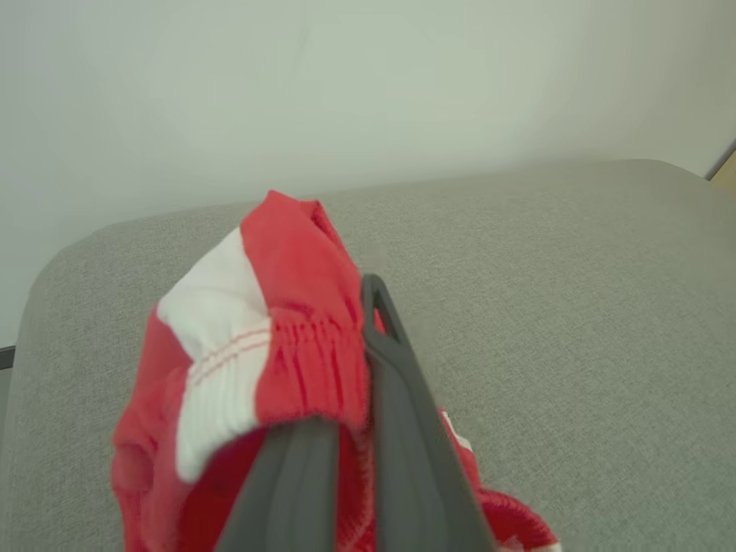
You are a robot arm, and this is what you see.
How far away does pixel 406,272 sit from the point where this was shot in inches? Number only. 13.1
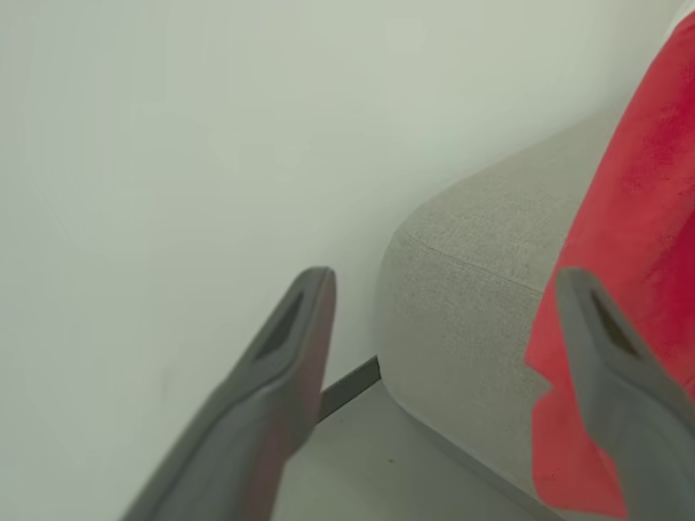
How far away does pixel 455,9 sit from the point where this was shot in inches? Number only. 26.9
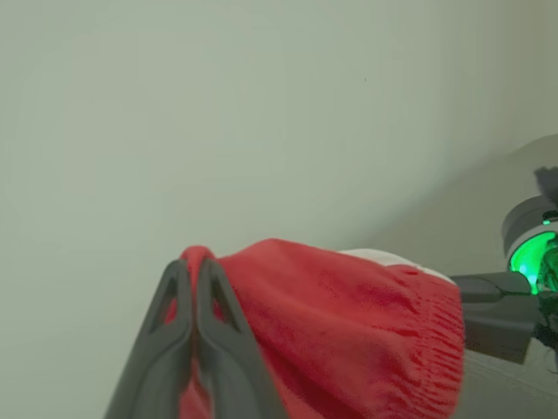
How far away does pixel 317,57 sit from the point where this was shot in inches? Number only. 28.8
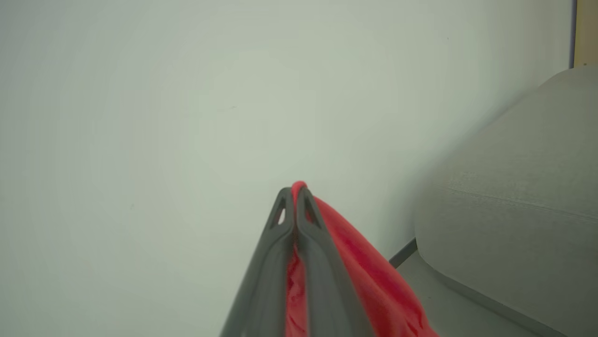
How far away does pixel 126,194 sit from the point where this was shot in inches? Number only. 13.4
